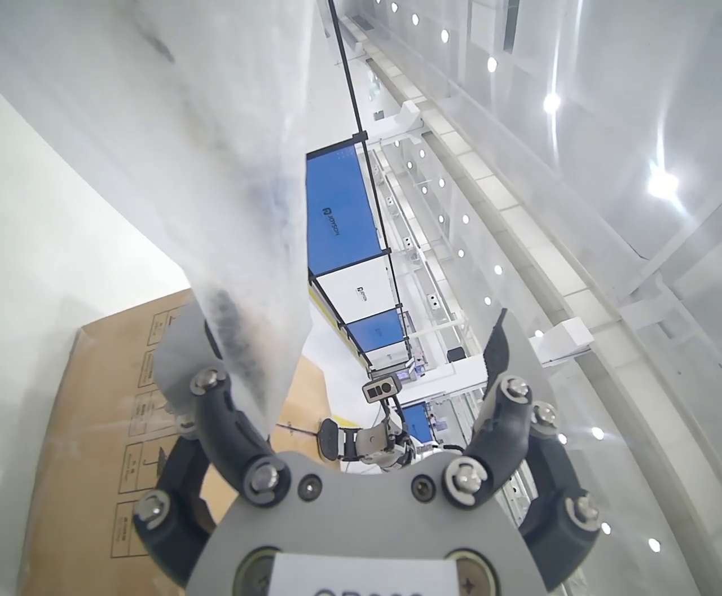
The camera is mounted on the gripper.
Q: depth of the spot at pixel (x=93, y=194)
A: 0.327 meters
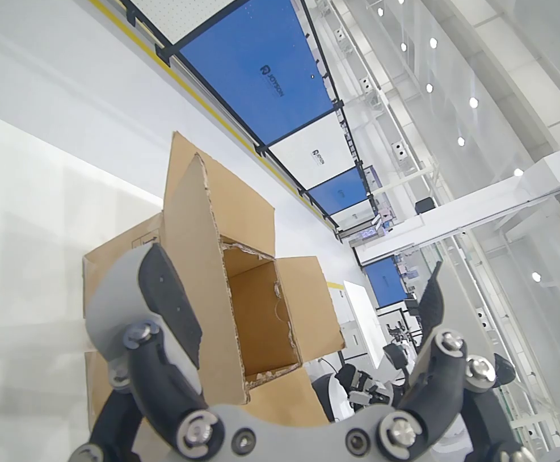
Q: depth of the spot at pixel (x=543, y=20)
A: 5.787 meters
